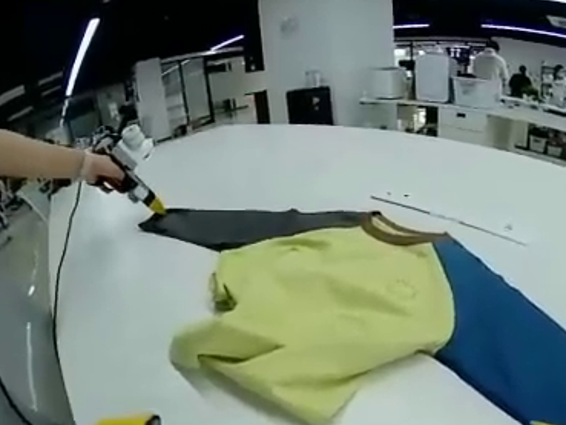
<question>If you stretched a string from the spot at (x=224, y=324) straight to the crumpled yellow garment near (x=327, y=310), how long would it be? Tell me briefly.</question>
<answer>Best guess: 0.11 m.</answer>
<question>I need to know which is nearer the camera, the spot at (x=120, y=404) or the spot at (x=180, y=86). Tell me briefly.</question>
<answer>Pretty sure it's the spot at (x=120, y=404).</answer>
<question>Distance between the spot at (x=120, y=404) and the spot at (x=210, y=396) please
Tell me briefly.</question>
<answer>~0.10 m</answer>
<question>The crumpled yellow garment near (x=327, y=310): more than 0.5 m from the lens or not? True or false?</question>
<answer>false</answer>
<question>Give me the range from the camera to the spot at (x=210, y=396). Tell me briefly.</question>
<answer>Depth: 0.24 m.</answer>
<question>How far apart, point to point, are the spot at (x=180, y=86) and the spot at (x=448, y=97)? Tell me briefly.</question>
<answer>They're about 5.06 m apart.</answer>
<question>Next: the spot at (x=359, y=79) or the spot at (x=224, y=324), which is closer to the camera? Tell me briefly.</question>
<answer>It's the spot at (x=224, y=324).</answer>
